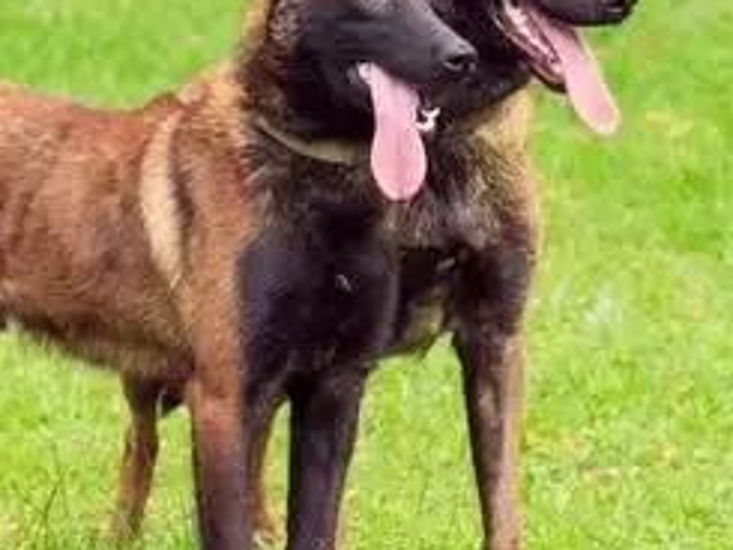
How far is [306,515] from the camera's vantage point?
45.8ft

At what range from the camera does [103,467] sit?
670 inches

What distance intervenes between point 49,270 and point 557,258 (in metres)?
6.24

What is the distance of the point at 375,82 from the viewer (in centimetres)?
1353

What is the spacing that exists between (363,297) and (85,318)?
65 centimetres

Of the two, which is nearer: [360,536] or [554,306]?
[360,536]

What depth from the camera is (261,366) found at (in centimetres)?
1363

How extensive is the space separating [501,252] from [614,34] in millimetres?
10091

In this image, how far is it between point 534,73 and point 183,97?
692mm

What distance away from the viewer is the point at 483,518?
1459 centimetres

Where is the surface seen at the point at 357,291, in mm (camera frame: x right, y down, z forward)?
(-16, 29, 13667)

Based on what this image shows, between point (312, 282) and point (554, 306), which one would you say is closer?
point (312, 282)

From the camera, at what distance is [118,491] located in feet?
51.6

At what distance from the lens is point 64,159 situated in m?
14.2

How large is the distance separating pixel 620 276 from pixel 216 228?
6221 millimetres

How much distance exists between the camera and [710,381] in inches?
704

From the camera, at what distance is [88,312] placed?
14.1 metres

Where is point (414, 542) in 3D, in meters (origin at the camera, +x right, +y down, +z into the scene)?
(0.09, 0.53, 15.56)

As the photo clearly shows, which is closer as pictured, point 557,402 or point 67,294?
point 67,294

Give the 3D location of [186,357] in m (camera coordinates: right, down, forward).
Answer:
(-0.32, 0.15, 13.90)

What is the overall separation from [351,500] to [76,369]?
8.14ft
